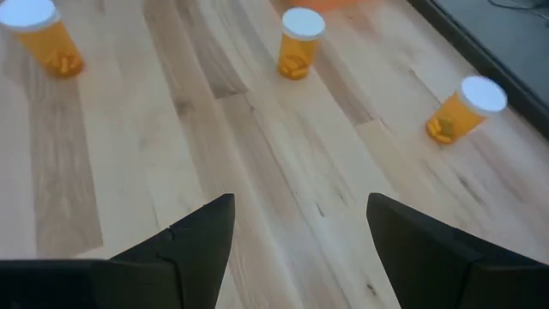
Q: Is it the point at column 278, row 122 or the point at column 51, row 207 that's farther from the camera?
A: the point at column 278, row 122
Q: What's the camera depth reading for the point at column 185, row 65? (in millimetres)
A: 328 millimetres
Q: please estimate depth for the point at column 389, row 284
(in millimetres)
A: 235 millimetres
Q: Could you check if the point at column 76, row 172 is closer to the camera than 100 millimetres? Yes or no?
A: no
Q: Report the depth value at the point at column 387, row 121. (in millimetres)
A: 324 millimetres
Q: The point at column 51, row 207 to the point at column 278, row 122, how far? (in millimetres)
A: 222 millimetres
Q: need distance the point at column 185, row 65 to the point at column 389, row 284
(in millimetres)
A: 313 millimetres
